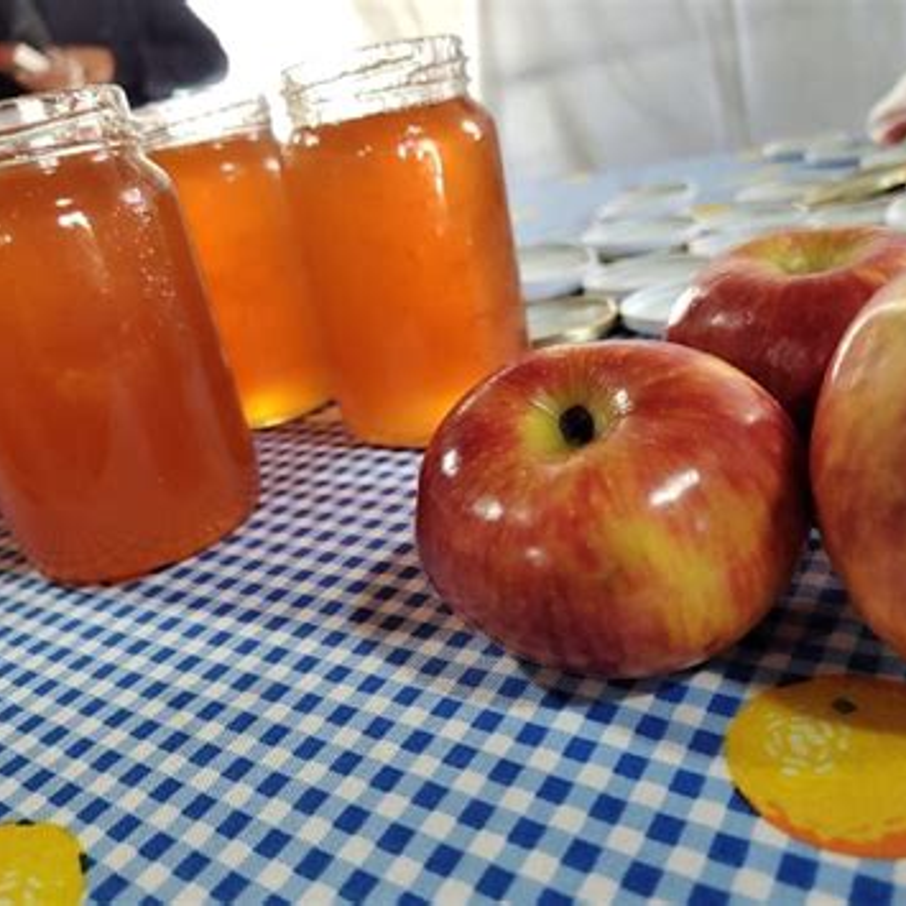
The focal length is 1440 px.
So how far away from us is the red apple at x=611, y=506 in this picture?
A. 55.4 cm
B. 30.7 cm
B.

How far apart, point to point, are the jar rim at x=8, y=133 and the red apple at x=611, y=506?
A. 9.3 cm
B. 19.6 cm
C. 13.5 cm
B.

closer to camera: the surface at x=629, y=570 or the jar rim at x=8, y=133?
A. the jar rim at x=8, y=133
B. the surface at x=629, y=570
B.

